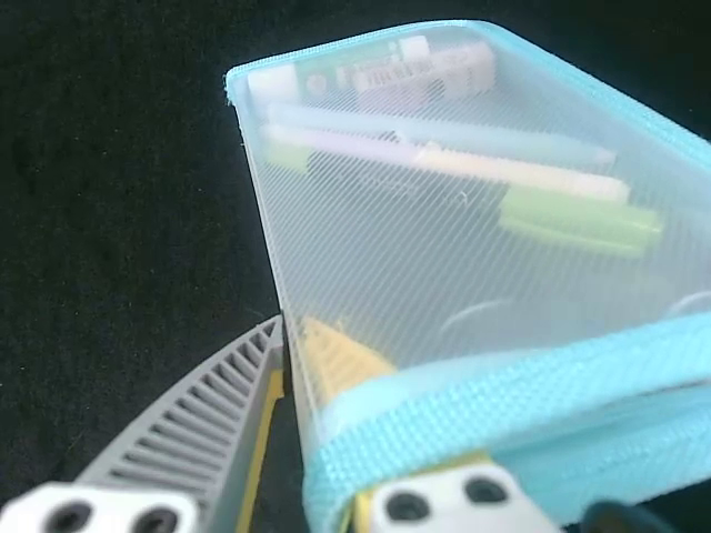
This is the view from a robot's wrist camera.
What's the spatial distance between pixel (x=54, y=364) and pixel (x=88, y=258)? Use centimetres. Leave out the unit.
5.6
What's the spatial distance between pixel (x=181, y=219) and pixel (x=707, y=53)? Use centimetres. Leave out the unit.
27.9
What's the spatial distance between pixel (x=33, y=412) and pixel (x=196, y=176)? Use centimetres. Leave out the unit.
14.3
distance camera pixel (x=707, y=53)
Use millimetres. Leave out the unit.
255
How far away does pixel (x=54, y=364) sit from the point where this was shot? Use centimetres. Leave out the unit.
25.3
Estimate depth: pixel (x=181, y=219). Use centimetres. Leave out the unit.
25.1
